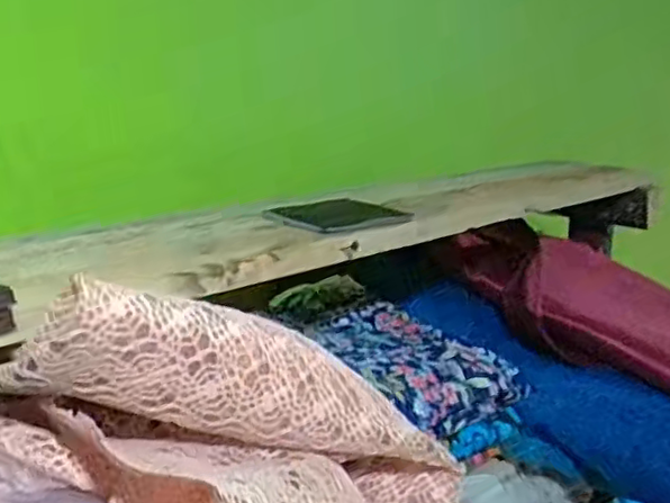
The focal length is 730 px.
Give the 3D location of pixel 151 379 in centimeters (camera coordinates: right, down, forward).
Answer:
(-8.9, 6.2, 35.5)

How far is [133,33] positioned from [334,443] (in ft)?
2.243

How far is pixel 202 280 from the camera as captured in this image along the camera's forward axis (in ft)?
1.397

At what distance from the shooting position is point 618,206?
0.930m

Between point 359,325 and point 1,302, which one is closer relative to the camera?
point 1,302

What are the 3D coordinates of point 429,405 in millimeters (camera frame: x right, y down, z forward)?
(73, 118, 562)

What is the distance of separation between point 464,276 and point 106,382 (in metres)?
0.543

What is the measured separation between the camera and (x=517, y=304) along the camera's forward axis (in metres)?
0.764

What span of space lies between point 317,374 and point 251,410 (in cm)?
4.6

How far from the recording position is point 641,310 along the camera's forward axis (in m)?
0.821

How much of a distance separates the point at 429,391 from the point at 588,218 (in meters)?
0.539

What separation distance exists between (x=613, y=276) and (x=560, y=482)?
0.256m

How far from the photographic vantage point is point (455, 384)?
1.950 feet

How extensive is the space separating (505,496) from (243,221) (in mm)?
383

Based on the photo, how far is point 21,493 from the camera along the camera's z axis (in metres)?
0.406

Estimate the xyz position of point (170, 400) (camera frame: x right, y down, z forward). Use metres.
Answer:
(-0.082, 0.074, 0.363)

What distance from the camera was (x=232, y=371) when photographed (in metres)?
0.373

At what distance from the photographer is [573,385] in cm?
77.2

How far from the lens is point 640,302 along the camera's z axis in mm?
824

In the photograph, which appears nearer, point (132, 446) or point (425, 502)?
point (132, 446)

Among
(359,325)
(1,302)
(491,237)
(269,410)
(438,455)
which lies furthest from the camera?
(491,237)

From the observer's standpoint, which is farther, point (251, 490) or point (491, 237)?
point (491, 237)

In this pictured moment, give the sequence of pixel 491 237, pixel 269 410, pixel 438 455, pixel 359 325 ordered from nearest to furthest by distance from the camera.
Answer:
pixel 269 410 < pixel 438 455 < pixel 359 325 < pixel 491 237
